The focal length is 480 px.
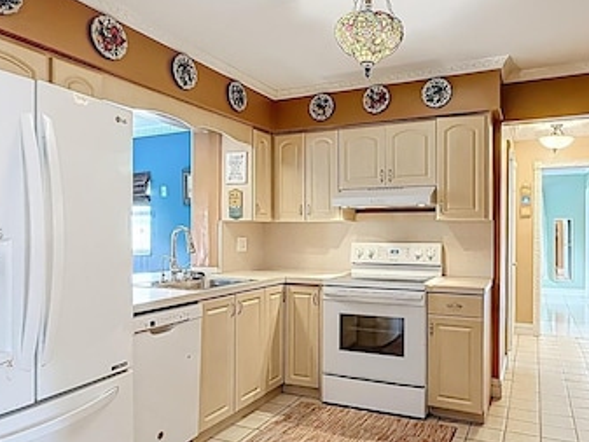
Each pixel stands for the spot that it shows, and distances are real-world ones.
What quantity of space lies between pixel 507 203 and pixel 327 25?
2.68 m

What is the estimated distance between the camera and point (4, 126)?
1571mm

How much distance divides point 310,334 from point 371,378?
1.87ft

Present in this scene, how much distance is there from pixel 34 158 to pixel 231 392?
204 centimetres

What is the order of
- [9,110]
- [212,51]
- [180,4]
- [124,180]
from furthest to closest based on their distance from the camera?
[212,51] > [180,4] > [124,180] > [9,110]

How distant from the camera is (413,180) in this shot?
3.60m

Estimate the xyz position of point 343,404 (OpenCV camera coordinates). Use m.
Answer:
(0.37, 1.32, 3.40)

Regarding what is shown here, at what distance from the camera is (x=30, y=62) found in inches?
91.5

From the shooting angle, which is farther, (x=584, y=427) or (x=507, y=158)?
(x=507, y=158)

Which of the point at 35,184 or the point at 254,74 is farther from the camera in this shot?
the point at 254,74

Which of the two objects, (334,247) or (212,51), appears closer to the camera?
(212,51)

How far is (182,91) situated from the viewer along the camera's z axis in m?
3.20

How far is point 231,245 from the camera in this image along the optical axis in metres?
4.12

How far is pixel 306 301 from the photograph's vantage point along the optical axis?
3.62m

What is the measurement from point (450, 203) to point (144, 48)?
2.26m

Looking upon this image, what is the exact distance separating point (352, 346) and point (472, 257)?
121 centimetres

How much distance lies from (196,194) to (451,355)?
2414 mm

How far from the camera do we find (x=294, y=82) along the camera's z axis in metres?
3.96

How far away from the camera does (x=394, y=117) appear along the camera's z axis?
368cm

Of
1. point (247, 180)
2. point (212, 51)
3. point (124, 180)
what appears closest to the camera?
point (124, 180)

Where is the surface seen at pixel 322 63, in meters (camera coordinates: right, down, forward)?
(0.22, -1.13, 3.49)

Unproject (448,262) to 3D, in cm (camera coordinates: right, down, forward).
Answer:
(126, 34, 377)

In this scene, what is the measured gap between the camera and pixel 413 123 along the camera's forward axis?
11.9 feet
